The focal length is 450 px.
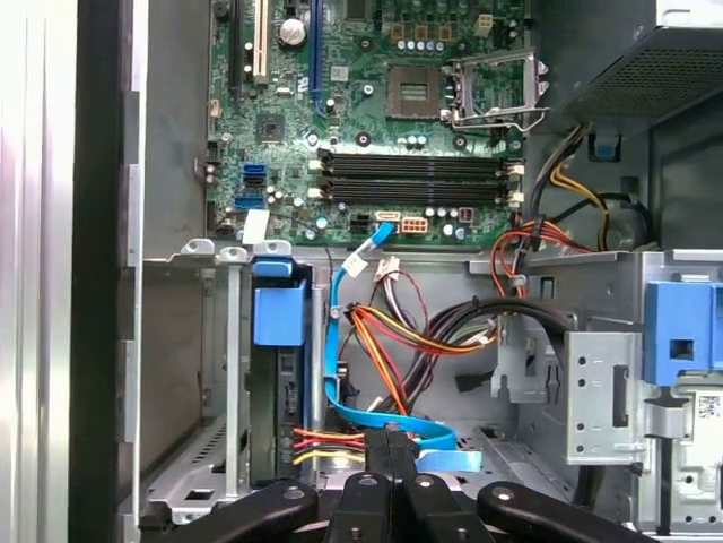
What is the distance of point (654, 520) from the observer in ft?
0.669

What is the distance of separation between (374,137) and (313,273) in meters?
0.170

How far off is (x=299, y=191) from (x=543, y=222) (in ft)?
0.591

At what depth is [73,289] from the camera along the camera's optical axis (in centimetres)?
18.6

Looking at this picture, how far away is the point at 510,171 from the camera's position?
0.331 m

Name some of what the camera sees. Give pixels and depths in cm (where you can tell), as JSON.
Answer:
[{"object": "disk", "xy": [279, 396], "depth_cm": 20.8}, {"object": "blue ribbon cable", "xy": [372, 417]}]

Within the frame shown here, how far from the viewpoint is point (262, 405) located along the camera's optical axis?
0.207 metres

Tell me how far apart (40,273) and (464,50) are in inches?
15.06

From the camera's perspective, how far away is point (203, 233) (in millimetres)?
344

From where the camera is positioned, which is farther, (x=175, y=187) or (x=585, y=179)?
(x=585, y=179)

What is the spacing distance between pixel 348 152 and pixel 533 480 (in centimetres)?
26.0

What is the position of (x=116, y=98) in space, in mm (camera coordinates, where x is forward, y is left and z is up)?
(186, 103, 75)

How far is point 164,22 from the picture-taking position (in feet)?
0.896

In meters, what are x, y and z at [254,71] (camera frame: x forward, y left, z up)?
(0.327, 0.079, 0.151)

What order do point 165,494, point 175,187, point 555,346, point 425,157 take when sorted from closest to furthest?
point 165,494, point 555,346, point 175,187, point 425,157

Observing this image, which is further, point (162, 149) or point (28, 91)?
point (28, 91)

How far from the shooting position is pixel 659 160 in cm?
34.8

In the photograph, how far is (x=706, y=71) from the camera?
0.824 ft
